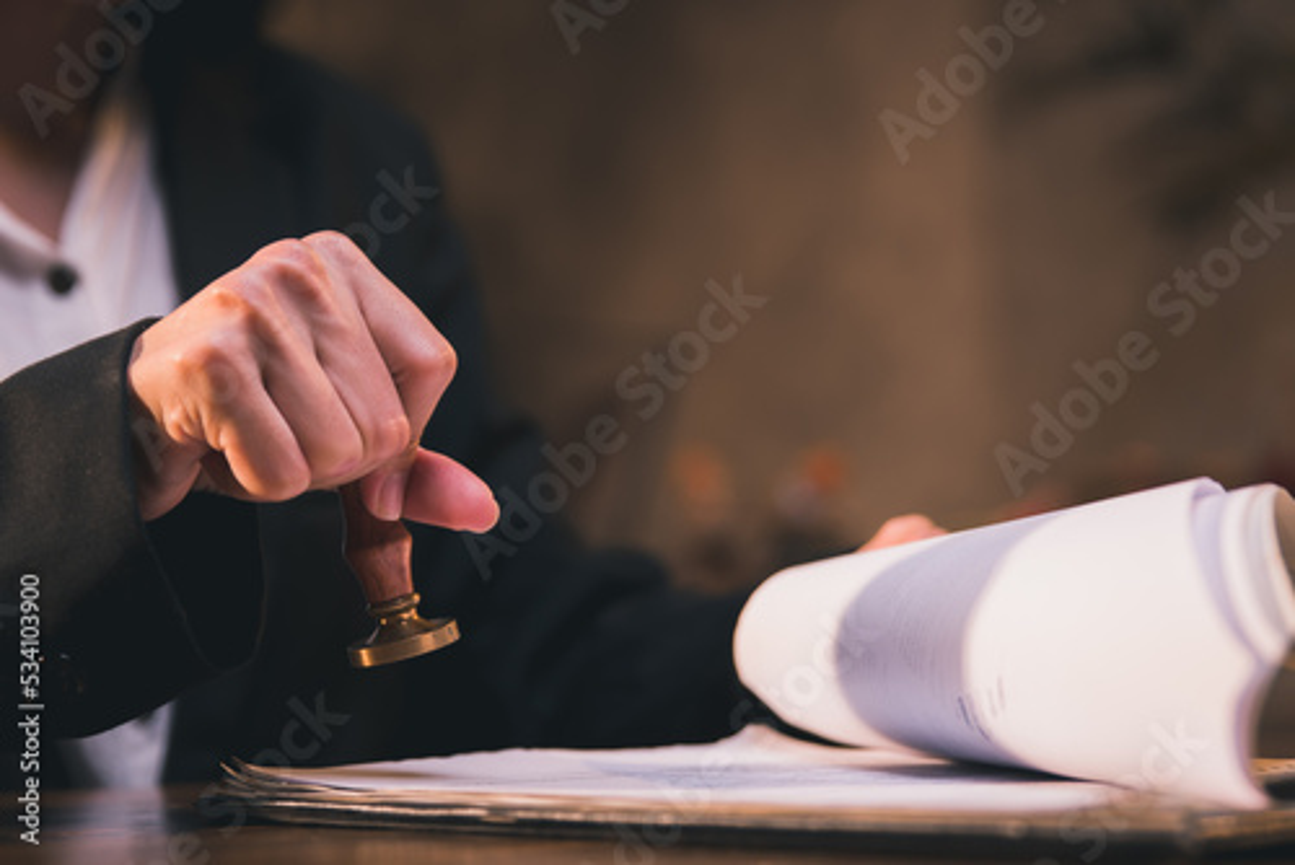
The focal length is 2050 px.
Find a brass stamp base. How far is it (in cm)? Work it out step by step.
Pixel: (400, 633)
Edge pixels: (348, 648), (451, 620)
Span in pixels = √((451 − 348)² + (648 − 620)²) = 107 px
Real span ≈ 2.8 cm
Depth = focal length × real span ÷ span in pixels = 2050 × 2.8 ÷ 107 = 53.6 cm
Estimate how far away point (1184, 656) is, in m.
0.433
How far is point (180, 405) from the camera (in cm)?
51.6
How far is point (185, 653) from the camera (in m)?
0.558
